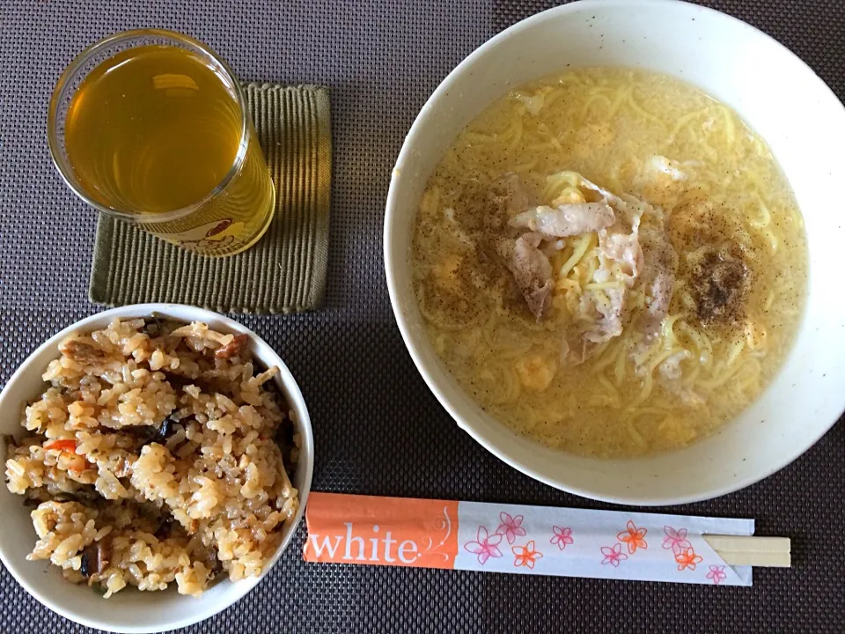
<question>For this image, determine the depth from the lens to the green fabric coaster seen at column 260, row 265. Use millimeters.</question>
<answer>About 355mm from the camera.</answer>
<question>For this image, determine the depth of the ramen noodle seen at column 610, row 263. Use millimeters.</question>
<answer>About 325mm from the camera.</answer>
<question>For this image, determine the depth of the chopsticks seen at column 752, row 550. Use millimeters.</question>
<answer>About 347mm from the camera.</answer>
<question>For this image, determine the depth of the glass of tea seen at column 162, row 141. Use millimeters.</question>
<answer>About 320mm from the camera.</answer>
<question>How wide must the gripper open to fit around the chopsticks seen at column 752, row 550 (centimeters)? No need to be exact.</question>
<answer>roughly 1cm</answer>
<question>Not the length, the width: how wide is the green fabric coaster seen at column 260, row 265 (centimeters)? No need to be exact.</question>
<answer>roughly 10cm</answer>
